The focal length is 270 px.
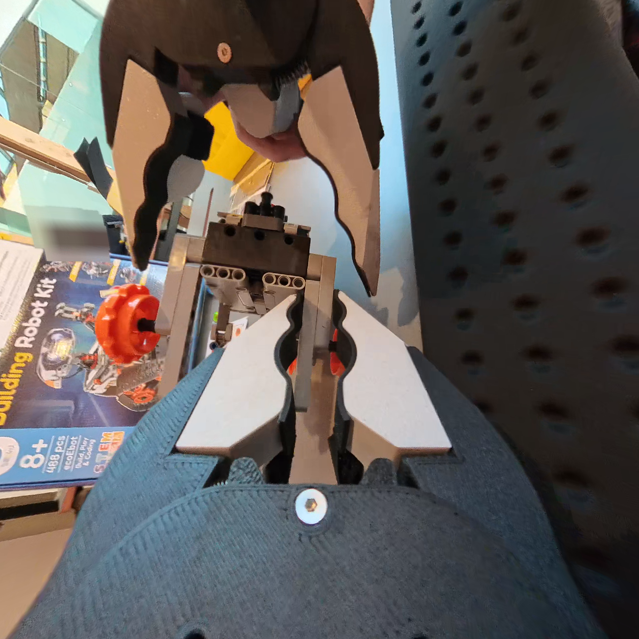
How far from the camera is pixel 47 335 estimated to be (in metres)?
0.364

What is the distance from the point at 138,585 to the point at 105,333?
0.354 ft

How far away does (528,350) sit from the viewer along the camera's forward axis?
0.109 metres

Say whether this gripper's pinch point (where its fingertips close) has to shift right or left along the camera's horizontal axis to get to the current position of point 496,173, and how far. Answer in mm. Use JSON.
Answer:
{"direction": "right", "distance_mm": 89}

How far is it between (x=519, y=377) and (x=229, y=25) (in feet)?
0.590

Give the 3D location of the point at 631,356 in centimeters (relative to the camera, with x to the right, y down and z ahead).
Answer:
(10.3, 1.2, 8.9)

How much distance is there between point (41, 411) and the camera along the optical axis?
33.6 centimetres

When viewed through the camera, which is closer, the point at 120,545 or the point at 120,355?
the point at 120,545

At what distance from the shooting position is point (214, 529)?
47mm

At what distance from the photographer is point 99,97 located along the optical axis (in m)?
3.969

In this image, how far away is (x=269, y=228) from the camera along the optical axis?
5.96 inches

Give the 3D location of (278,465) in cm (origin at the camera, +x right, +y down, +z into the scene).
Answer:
(-3.4, 11.8, 21.7)

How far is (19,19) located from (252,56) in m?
6.376

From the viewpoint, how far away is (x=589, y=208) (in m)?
0.106

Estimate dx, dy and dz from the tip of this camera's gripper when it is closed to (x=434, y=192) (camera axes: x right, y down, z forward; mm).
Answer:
(69, -61, 6)

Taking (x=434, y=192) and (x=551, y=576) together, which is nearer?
(x=551, y=576)

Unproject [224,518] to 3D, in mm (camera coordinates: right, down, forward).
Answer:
(-17, 36, 49)

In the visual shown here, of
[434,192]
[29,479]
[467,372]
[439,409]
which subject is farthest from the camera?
[29,479]

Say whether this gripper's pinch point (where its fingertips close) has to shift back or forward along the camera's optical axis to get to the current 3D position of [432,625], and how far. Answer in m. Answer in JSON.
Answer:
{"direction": "back", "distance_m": 0.115}

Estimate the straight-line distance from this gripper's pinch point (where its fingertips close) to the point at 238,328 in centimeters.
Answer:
21.2

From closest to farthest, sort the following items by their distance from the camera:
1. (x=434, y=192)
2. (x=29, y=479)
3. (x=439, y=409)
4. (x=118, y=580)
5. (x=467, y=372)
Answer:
(x=118, y=580), (x=439, y=409), (x=467, y=372), (x=434, y=192), (x=29, y=479)

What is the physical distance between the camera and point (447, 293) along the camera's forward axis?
13.9 cm

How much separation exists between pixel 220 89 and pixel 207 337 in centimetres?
19.2

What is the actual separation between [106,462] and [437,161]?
18.73 inches

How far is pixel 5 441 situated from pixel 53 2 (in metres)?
6.857

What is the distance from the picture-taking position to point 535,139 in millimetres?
125

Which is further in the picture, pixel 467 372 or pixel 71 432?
pixel 71 432
